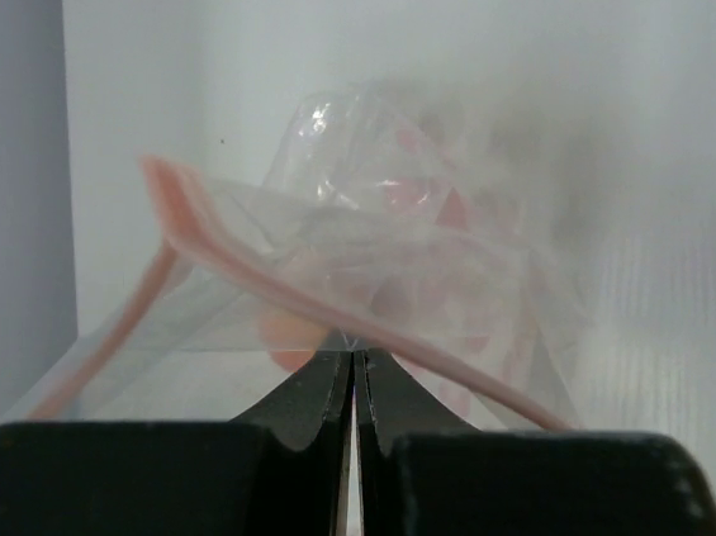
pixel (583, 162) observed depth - 233 mm
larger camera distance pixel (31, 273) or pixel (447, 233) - Pixel (31, 273)
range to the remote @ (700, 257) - Not visible
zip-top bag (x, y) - (379, 205)
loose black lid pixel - No loose black lid in this image
